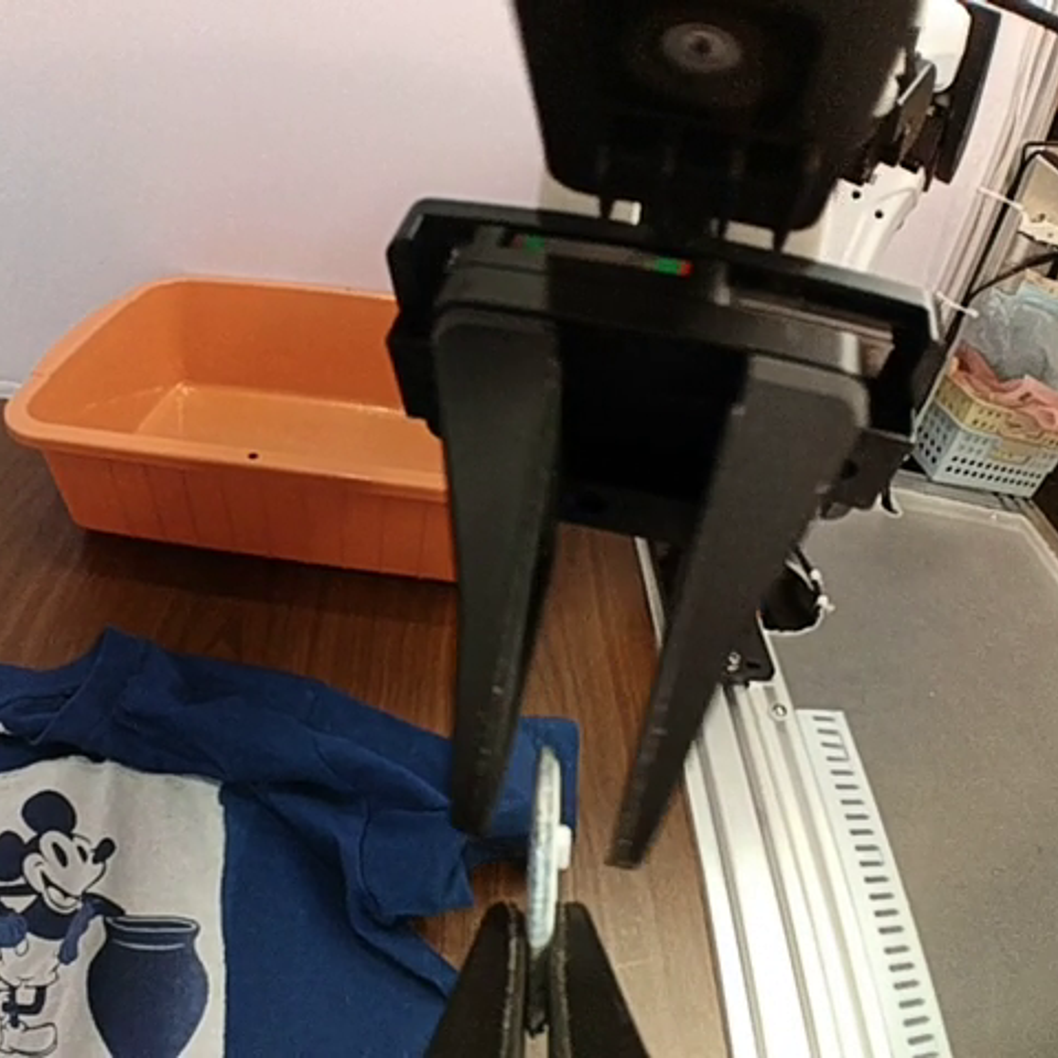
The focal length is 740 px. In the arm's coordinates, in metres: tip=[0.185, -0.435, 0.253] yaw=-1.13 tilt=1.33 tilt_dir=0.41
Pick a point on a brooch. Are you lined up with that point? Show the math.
Brooch: pixel (547, 847)
Where the gripper would land, going straight down: (536, 935)
Error right in the image: about -0.001 m
Error up in the image: about 0.007 m
Image right, in the arm's axes = (cos(yaw), sin(yaw)) = (cos(-1.13), sin(-1.13)) = (0.427, -0.904)
Image up, in the arm's axes = (-sin(yaw), cos(yaw)) = (0.904, 0.427)
Move = error right * image right + error up * image up = -0.001 * (0.427, -0.904) + 0.007 * (0.904, 0.427) = (0.006, 0.004) m
Goal = tip + move = (0.185, -0.435) + (0.006, 0.004) = (0.191, -0.431) m
Distance to move = sqrt(0.006^2 + 0.004^2) = 0.007 m
Lined up (within 0.02 m)? 0.007 < 0.02, so yes
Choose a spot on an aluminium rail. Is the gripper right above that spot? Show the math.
Aluminium rail: pixel (774, 838)
Where the gripper would land, going straight down: (536, 935)
Error right in the image: about 0.178 m
Error up in the image: about 0.165 m
Image right, in the arm's axes = (cos(yaw), sin(yaw)) = (cos(-1.13), sin(-1.13)) = (0.427, -0.904)
Image up, in the arm's axes = (-sin(yaw), cos(yaw)) = (0.904, 0.427)
Move = error right * image right + error up * image up = 0.178 * (0.427, -0.904) + 0.165 * (0.904, 0.427) = (0.225, -0.090) m
Goal = tip + move = (0.185, -0.435) + (0.225, -0.090) = (0.410, -0.525) m
Distance to move = sqrt(0.225^2 + (-0.090)^2) = 0.242 m
Lined up (within 0.02 m)? 0.242 >= 0.02, so no
